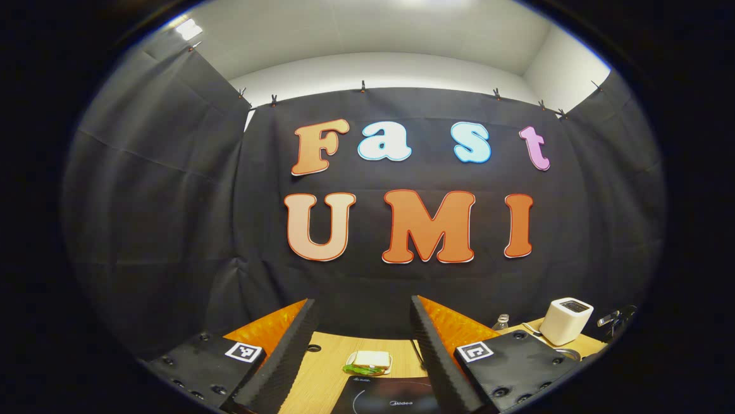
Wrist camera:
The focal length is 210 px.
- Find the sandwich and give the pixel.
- (369, 361)
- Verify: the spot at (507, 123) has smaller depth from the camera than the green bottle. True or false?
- can't see any green bottle
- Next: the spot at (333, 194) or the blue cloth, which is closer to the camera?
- not in this picture
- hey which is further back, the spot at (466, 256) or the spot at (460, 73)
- the spot at (460, 73)
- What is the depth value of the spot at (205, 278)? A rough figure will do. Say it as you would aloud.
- five hundred forty-four millimetres
